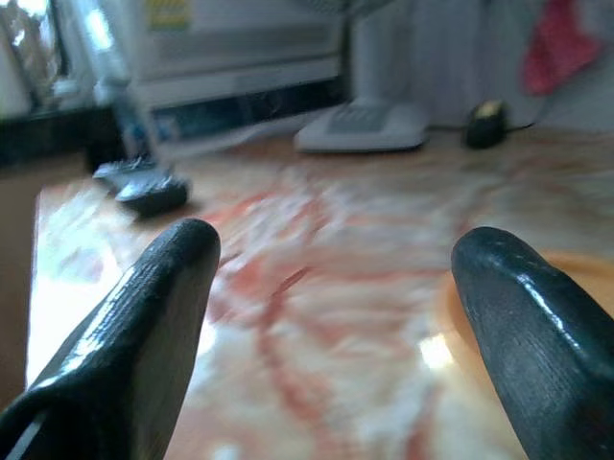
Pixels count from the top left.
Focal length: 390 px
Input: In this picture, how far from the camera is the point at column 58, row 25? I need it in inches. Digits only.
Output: 31.6
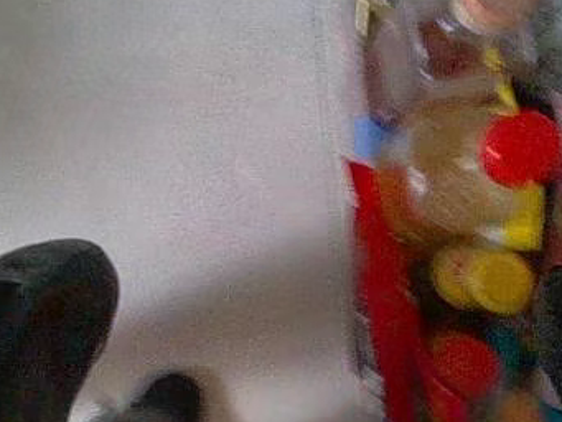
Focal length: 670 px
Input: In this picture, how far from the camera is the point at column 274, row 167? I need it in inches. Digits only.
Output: 25.9
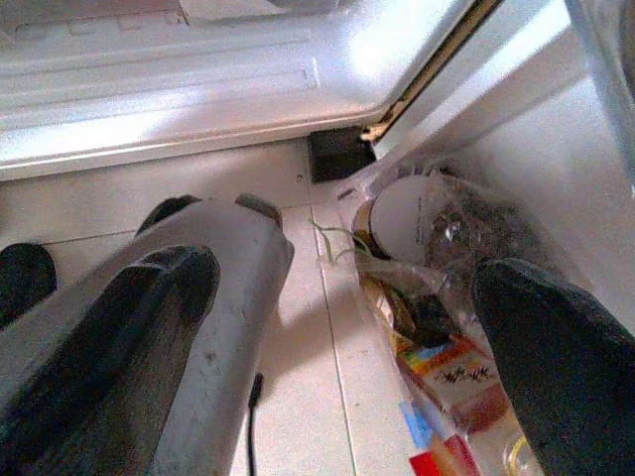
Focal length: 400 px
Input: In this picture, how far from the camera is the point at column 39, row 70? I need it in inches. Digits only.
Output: 15.1
